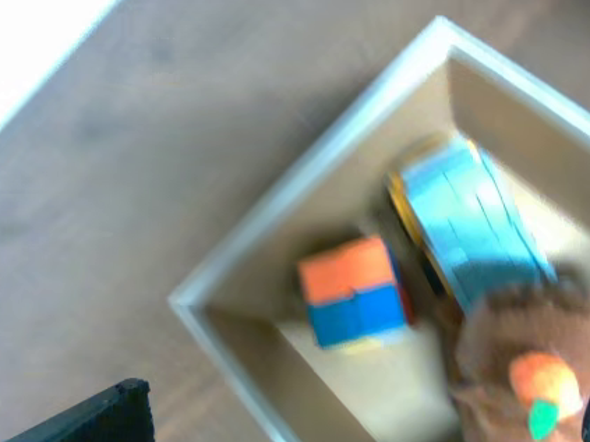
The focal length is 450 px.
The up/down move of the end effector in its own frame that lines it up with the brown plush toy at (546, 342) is 34 millimeters down.
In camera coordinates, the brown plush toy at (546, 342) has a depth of 167 millimeters.
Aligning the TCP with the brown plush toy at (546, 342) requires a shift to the right.
